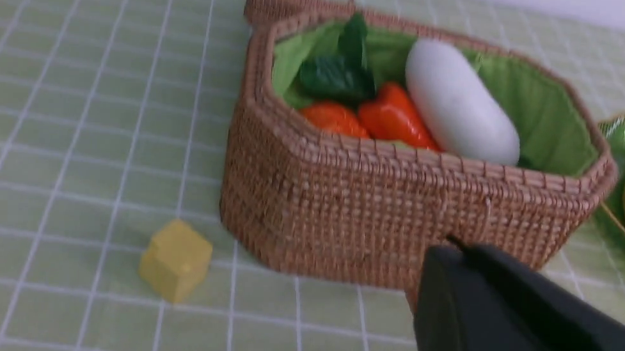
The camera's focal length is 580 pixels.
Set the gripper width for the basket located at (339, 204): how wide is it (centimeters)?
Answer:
23.5 centimeters
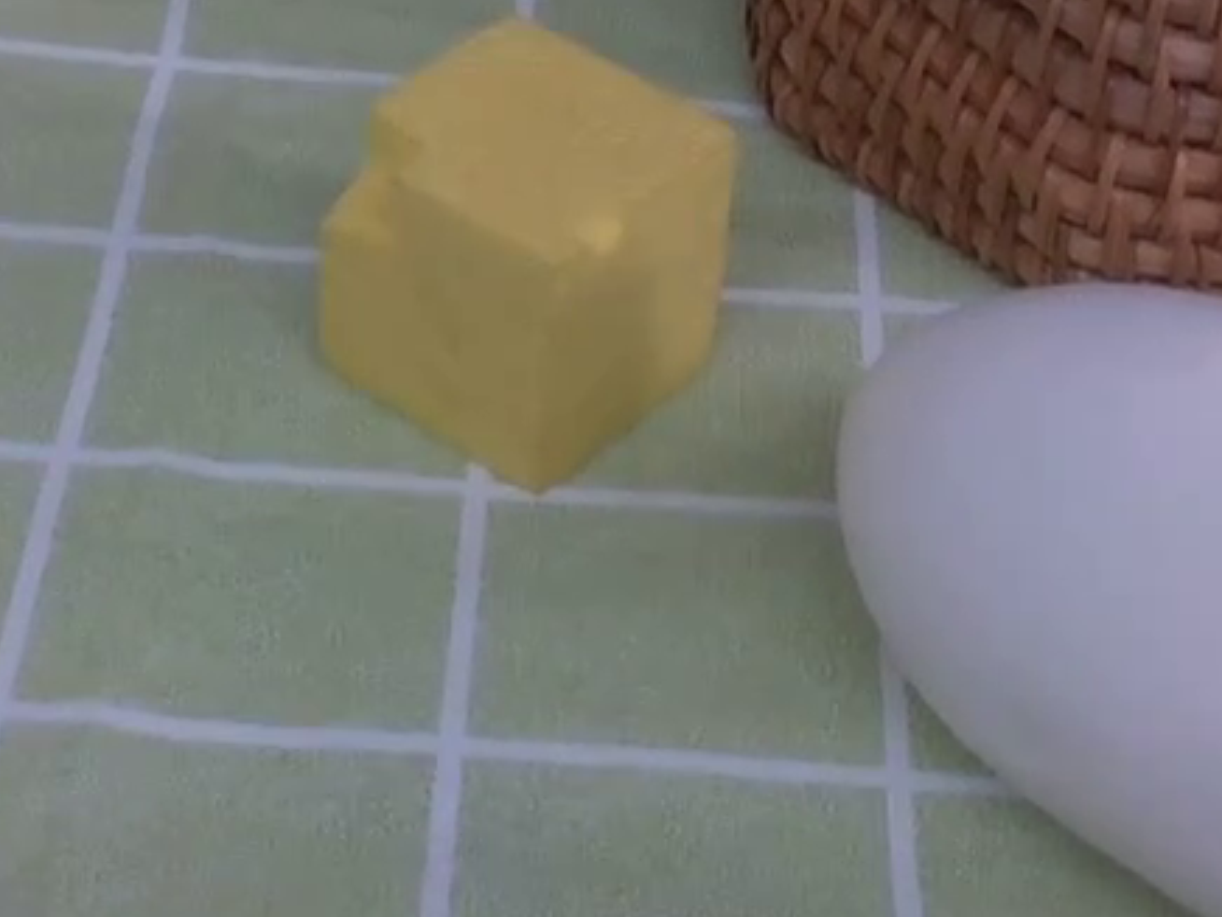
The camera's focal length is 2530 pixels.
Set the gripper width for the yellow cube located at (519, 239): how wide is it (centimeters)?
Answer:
4.7 centimeters
